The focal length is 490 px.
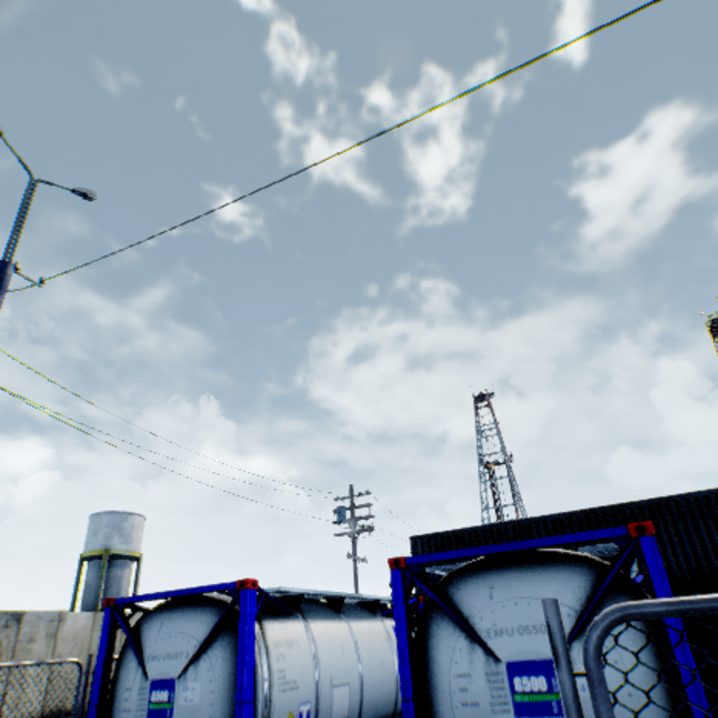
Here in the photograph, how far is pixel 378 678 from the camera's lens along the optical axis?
916 centimetres

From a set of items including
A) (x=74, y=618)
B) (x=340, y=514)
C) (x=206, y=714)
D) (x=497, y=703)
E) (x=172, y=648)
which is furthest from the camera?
(x=340, y=514)

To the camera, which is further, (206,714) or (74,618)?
(74,618)

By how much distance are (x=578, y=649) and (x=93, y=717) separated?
7.03 metres

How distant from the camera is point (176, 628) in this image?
7.13m

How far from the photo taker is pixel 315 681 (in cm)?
746

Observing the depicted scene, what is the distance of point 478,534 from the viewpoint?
19352 millimetres

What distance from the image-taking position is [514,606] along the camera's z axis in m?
5.18

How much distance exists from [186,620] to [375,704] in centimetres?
432

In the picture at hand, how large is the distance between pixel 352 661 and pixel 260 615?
8.12 feet

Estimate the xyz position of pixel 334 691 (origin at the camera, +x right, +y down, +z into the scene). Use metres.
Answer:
(-0.40, 5.60, 7.80)

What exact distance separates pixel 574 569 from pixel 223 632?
4.87 metres

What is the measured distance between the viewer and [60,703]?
1448cm

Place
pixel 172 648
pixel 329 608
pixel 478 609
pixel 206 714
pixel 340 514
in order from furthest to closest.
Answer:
pixel 340 514 → pixel 329 608 → pixel 172 648 → pixel 206 714 → pixel 478 609

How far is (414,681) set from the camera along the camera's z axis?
532 centimetres

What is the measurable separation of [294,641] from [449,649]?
3196 millimetres

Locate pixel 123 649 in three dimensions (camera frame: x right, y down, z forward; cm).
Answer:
(-374, 468, 753)

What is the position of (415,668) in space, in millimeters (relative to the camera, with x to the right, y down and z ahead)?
(666, 3640, 5459)

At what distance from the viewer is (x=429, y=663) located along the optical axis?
17.7ft

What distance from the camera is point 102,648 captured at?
7481 millimetres

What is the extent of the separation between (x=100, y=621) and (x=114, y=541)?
76.8ft

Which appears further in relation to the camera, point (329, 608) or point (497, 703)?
point (329, 608)

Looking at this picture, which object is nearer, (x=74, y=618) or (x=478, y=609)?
(x=478, y=609)
